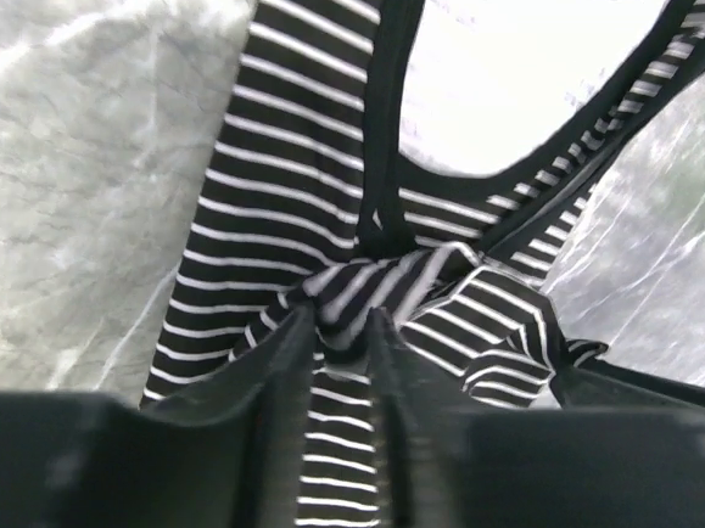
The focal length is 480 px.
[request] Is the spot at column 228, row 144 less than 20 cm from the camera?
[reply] yes
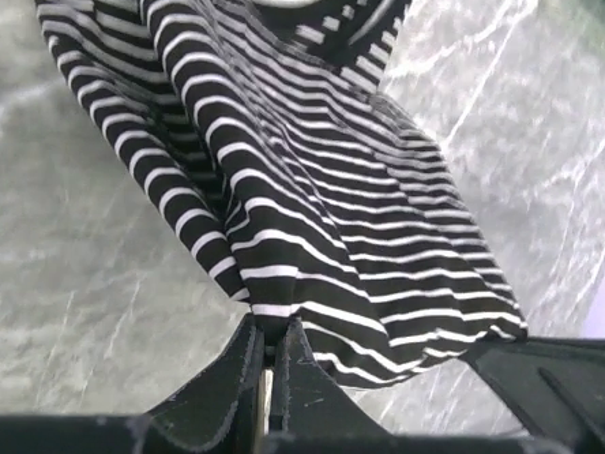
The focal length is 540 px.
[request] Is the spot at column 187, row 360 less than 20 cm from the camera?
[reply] no
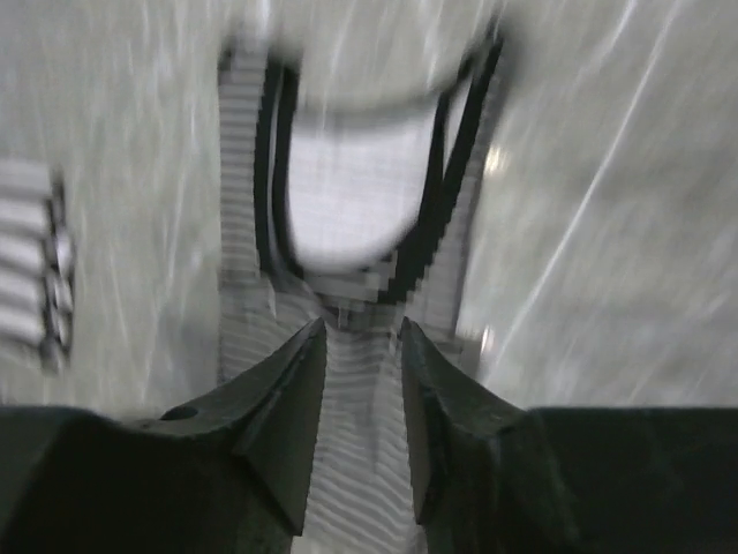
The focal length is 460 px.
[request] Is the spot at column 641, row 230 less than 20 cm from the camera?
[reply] no
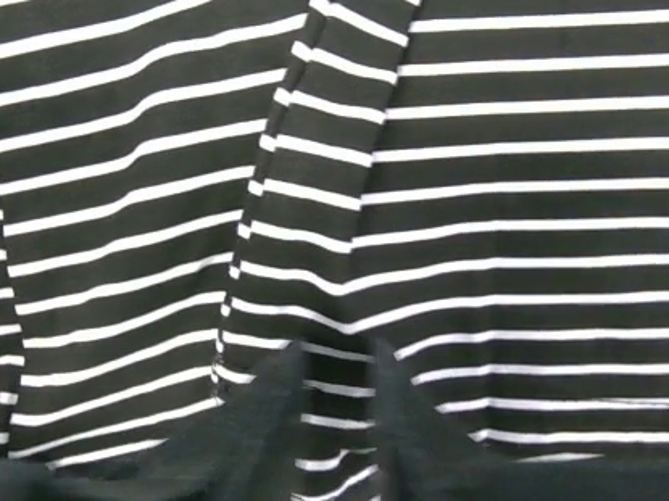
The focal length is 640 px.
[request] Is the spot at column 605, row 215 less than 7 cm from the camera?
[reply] no
